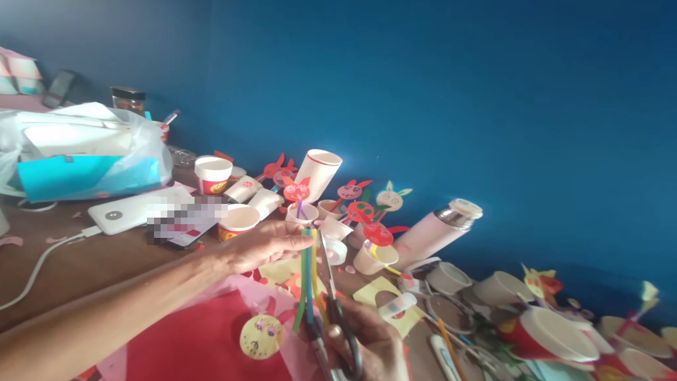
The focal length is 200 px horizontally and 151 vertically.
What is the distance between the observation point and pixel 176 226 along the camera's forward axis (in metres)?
0.328

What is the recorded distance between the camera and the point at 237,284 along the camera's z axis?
315 mm

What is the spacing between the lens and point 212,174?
413 millimetres

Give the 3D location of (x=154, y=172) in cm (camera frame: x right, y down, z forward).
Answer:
(-38.1, -4.9, 37.1)

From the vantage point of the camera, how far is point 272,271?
1.187 feet

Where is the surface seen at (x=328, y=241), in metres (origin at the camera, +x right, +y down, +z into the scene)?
(-0.015, 0.086, 0.274)

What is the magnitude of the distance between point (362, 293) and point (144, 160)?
527mm

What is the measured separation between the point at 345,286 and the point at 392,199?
0.237m

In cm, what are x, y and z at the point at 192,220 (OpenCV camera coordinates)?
(-27.0, 7.4, 34.8)

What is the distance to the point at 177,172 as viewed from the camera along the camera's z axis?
0.487m

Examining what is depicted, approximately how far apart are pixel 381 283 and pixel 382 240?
0.133 metres

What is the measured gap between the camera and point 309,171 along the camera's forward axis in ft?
1.322

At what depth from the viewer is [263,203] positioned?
1.391ft

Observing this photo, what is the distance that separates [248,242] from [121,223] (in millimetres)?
270

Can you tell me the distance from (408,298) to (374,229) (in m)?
0.136

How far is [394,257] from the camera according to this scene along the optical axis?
428mm

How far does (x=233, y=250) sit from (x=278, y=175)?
11.49 inches

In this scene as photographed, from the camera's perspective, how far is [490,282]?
0.504m
